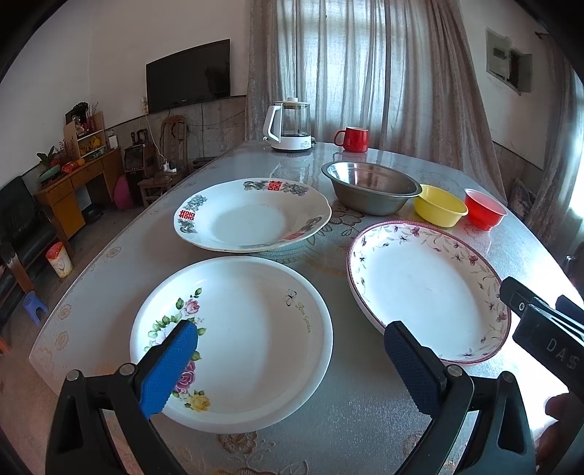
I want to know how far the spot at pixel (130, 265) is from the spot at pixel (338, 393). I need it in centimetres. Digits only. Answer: 27.1
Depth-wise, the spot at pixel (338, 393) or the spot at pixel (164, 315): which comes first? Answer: spot at pixel (338, 393)
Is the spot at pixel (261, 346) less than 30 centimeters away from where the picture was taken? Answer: yes
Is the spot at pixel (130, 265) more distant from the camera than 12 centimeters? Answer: yes
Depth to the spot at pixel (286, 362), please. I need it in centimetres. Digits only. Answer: 14.9
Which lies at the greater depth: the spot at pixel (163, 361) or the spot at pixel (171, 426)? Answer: spot at pixel (171, 426)
